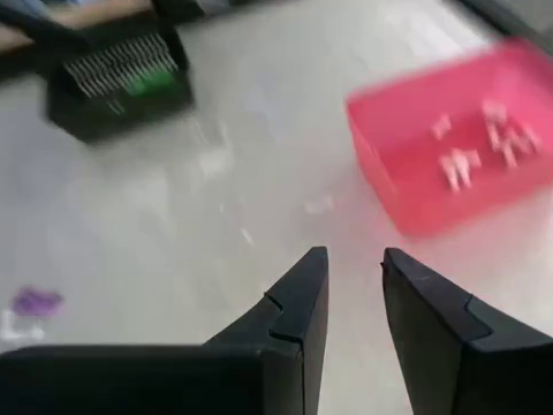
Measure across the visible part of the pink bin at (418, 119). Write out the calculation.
Actual span ≈ 13.6 cm
Edge pixels: (456, 61), (511, 200)
Apparent span = sqrt((511 - 456)^2 + (200 - 61)^2) = 149 px
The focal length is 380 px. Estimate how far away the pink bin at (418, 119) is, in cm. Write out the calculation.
Depth = focal length * actual span / apparent span = 380 * 13.6 / 149 = 34.7 cm
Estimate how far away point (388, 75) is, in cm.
44.1
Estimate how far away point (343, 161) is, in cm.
37.2
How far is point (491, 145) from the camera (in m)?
0.360
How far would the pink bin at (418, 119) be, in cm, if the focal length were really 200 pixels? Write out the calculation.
Depth = focal length * actual span / apparent span = 200 * 13.6 / 149 = 18.3 cm
